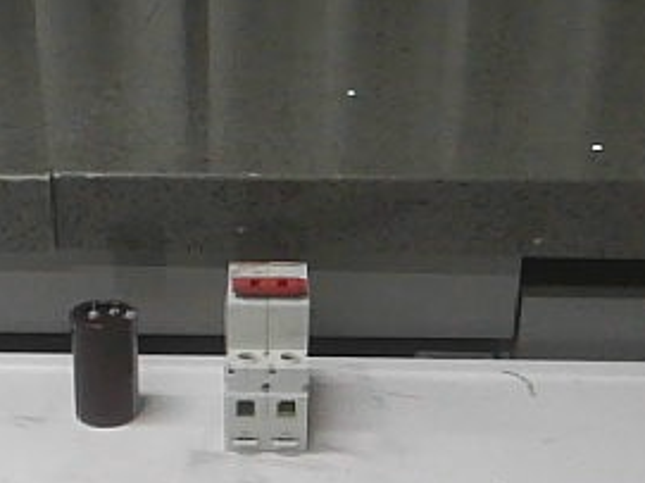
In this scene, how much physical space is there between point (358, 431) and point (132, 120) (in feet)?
0.754

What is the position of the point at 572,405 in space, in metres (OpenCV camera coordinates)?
(0.113, 0.075, 0.550)

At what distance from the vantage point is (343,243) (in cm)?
55.9

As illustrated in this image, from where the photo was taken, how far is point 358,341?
1.957 feet

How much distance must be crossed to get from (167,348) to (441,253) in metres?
0.145

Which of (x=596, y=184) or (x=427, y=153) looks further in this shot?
(x=427, y=153)

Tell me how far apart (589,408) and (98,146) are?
0.268 meters

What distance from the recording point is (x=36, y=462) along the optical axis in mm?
482

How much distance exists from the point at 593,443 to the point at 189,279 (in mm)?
203

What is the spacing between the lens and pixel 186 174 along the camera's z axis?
0.548m

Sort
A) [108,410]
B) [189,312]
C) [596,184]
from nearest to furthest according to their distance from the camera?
[108,410] → [596,184] → [189,312]

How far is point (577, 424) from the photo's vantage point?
533 mm

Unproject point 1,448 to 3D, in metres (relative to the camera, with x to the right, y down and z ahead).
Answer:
(-0.139, 0.090, 0.493)

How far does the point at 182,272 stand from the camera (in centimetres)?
57.5

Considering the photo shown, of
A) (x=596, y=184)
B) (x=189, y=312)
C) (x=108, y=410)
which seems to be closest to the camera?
(x=108, y=410)

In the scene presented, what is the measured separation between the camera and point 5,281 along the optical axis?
575mm

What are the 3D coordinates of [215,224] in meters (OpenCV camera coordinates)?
(-0.051, -0.008, 0.555)

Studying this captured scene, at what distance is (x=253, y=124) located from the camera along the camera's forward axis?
2.086ft

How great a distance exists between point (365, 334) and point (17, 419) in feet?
0.593

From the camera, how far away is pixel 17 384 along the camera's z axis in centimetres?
54.7

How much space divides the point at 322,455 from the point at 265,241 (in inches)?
4.43

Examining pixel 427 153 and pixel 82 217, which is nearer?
pixel 82 217
